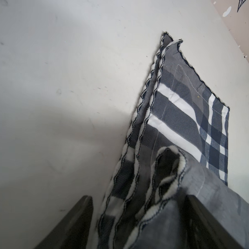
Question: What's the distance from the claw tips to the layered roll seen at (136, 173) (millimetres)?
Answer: 29 millimetres.

